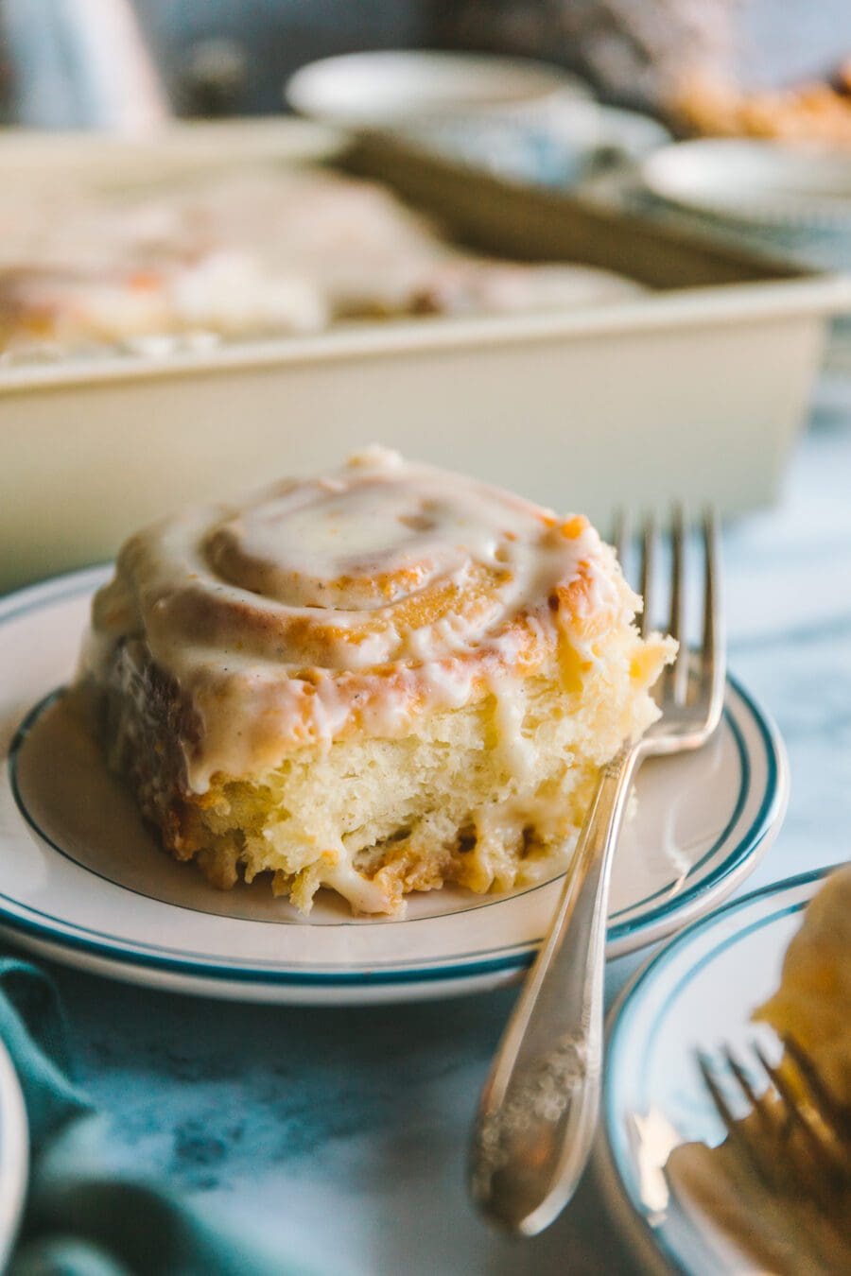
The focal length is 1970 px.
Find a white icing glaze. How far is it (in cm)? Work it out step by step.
Pixel: (353, 606)
Opposite edges: (88, 648), (616, 572)
Apparent size = √((616 − 88)² + (648 − 572)²) = 533 px
Physical size ≈ 9.5 cm
Distance from the camera = focal length × physical size ÷ apparent size = 1970 × 9.5 ÷ 533 = 35.1 cm
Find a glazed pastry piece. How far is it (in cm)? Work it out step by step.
Pixel: (370, 684)
Opposite edges: (79, 684), (656, 674)
Apparent size = √((656 − 79)² + (684 − 674)²) = 577 px
Physical size ≈ 10.2 cm
Distance from the camera = focal length × physical size ÷ apparent size = 1970 × 10.2 ÷ 577 = 34.8 cm
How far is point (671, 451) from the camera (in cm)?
51.9
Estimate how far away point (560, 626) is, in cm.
35.0
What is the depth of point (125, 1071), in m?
0.32
